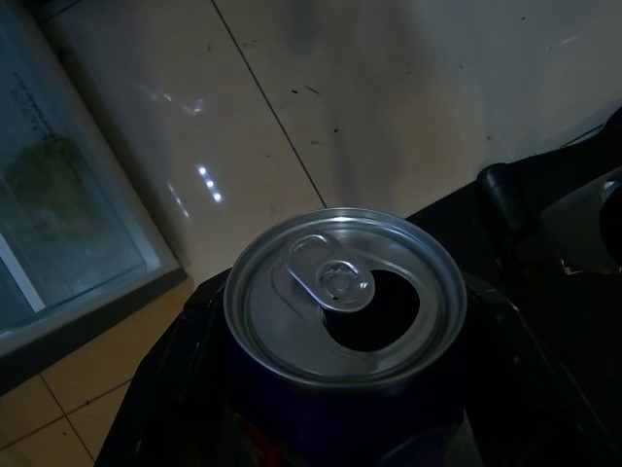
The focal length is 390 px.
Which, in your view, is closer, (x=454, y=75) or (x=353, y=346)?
(x=353, y=346)

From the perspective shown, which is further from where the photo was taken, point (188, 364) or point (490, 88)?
point (490, 88)

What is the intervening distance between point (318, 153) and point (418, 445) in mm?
593

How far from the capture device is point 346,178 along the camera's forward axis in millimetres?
641

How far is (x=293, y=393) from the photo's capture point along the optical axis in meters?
0.064

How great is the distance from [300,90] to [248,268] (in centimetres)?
59.9

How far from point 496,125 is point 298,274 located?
0.668 m

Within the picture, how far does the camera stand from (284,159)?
0.636 metres

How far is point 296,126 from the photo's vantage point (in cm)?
63.3

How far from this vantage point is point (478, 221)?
636 millimetres

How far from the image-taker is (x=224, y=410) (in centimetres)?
7.3

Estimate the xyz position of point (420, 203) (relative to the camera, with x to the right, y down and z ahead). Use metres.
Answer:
(0.179, -0.051, 0.642)

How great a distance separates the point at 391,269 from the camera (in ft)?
0.258

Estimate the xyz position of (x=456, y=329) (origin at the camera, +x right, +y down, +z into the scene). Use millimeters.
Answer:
(26, 17, 69)

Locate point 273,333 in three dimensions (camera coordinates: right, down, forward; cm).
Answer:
(-0.7, 1.8, 7.0)

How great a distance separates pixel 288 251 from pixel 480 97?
0.662 m

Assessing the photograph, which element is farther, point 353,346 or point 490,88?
point 490,88

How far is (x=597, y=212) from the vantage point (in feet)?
1.195

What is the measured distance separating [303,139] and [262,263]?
1.888 feet

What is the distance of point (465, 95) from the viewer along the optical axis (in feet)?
2.076
